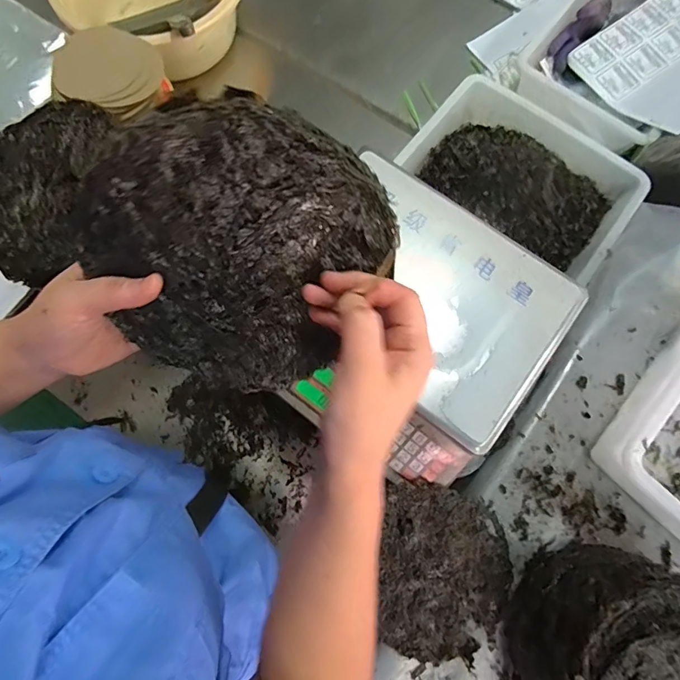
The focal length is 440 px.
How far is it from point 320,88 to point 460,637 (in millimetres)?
957

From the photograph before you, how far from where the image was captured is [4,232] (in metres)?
0.479

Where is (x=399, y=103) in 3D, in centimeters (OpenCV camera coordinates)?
(12.3, -48.7, 89.9)

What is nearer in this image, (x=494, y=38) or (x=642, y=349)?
(x=642, y=349)

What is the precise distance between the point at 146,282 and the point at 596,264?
0.672 meters

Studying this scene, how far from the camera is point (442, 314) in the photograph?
50.8cm

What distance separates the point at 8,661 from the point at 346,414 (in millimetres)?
192

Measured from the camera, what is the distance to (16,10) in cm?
96.1

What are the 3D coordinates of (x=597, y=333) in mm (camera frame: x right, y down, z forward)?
(356, -10, 604)

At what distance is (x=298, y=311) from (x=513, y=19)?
1007 millimetres

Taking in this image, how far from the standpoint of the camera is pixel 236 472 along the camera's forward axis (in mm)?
699

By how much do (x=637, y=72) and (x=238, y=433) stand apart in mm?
1002

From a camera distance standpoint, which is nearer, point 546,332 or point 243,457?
point 546,332

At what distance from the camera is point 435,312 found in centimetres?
51.0

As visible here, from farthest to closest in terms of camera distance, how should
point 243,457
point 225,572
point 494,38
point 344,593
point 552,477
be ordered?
1. point 494,38
2. point 243,457
3. point 552,477
4. point 225,572
5. point 344,593

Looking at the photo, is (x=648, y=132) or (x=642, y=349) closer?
(x=642, y=349)

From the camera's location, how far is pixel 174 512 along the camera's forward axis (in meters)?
0.354

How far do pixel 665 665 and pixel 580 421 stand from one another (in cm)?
25.8

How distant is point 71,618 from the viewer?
0.780 feet

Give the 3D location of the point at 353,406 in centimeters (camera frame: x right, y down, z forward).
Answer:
(0.8, 3.9, 25.7)

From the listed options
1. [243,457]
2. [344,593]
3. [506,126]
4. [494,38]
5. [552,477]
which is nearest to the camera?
[344,593]

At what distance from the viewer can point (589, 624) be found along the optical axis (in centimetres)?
40.7

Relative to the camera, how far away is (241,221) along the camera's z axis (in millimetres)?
264
